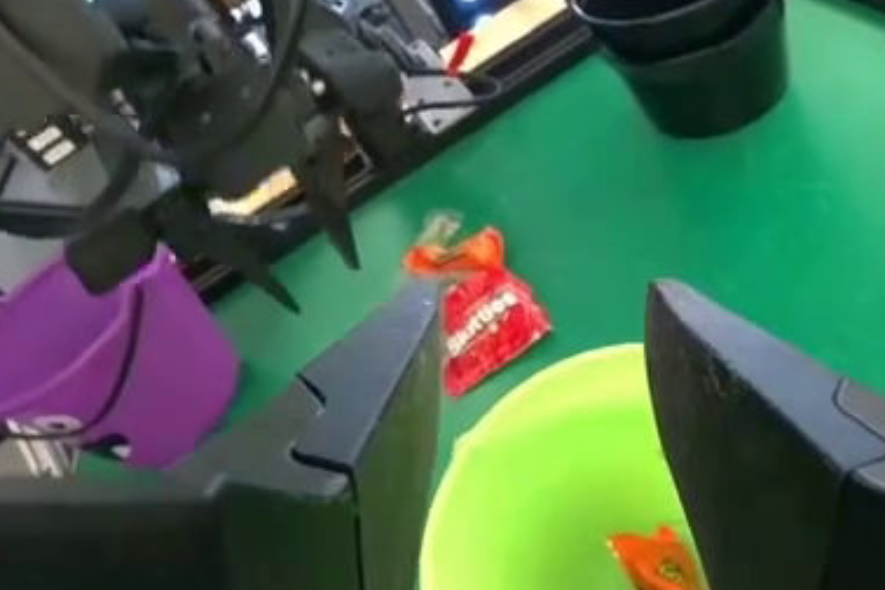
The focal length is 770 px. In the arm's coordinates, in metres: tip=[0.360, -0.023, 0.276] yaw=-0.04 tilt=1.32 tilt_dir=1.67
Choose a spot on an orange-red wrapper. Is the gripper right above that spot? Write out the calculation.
Orange-red wrapper: pixel (659, 574)
Spot straight below the gripper: below the picture
Error right in the picture ≈ -0.059 m
Error up in the picture ≈ 0.092 m
Picture right, in the arm's axes = (cos(yaw), sin(yaw)) = (cos(-0.04), sin(-0.04)) = (0.999, -0.040)
Picture up, in the arm's axes = (-sin(yaw), cos(yaw)) = (0.040, 0.999)
Move = error right × picture right + error up × picture up = -0.059 × (0.999, -0.040) + 0.092 × (0.040, 0.999) = (-0.055, 0.094) m
Goal = tip + move = (0.360, -0.023) + (-0.055, 0.094) = (0.305, 0.071) m
Length of the move = √((-0.055)² + 0.094²) = 0.109 m
Lined up (within 0.02 m)? 0.109 ≥ 0.02, so no
